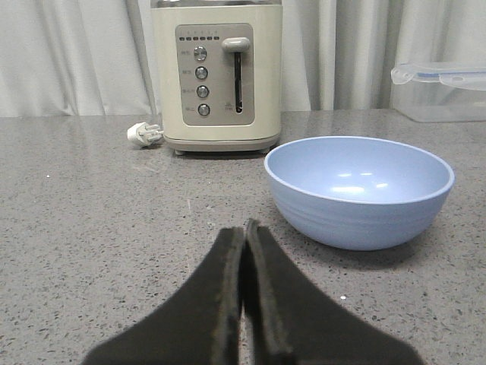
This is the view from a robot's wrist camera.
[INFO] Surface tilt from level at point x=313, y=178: 53°
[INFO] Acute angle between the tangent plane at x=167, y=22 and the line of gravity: 2°
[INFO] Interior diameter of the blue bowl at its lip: 129 mm
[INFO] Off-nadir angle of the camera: 66°
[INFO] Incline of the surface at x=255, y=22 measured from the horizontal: 89°
